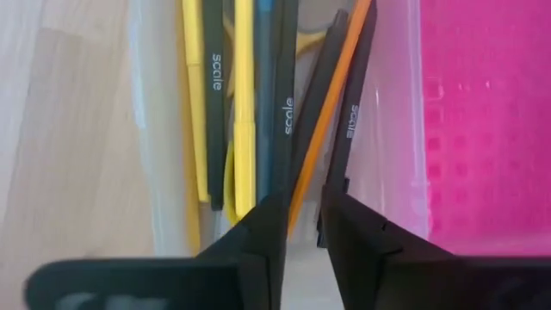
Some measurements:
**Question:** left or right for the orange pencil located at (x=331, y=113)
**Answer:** Right, that's it.

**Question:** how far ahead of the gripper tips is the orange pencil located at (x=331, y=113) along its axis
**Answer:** Around 5.9 cm forward.

